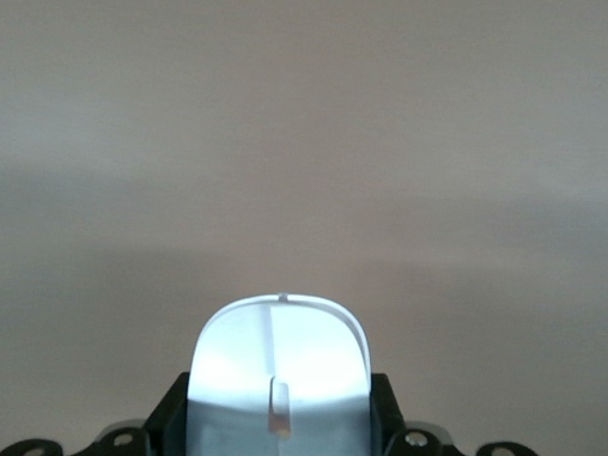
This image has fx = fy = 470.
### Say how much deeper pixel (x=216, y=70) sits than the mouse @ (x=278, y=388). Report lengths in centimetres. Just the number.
14.7

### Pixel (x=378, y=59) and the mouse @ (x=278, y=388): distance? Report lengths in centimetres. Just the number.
21.5

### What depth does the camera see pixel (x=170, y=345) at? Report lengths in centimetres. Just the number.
30.3

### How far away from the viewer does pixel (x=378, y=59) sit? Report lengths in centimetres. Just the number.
28.2

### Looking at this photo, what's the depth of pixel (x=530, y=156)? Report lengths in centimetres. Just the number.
28.5

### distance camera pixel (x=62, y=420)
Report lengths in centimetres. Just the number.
30.9

